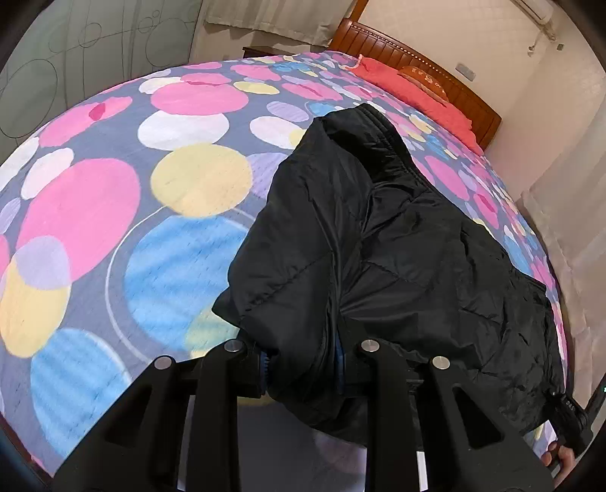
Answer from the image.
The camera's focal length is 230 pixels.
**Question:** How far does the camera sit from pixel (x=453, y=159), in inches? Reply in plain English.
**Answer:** The camera sees pixel (x=453, y=159) at a depth of 25.2in.

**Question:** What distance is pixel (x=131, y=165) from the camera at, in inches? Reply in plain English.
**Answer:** From the lens, pixel (x=131, y=165) is about 7.1in away.

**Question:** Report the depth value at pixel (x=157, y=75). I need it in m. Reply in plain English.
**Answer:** Pixel (x=157, y=75) is at a depth of 0.311m.

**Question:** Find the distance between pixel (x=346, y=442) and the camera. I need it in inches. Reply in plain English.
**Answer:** The camera sees pixel (x=346, y=442) at a depth of 4.5in.

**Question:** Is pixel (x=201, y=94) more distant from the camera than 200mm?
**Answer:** Yes.

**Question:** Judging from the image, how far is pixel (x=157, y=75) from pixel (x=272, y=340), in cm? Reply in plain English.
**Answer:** The distance of pixel (x=157, y=75) from pixel (x=272, y=340) is about 53.4cm.

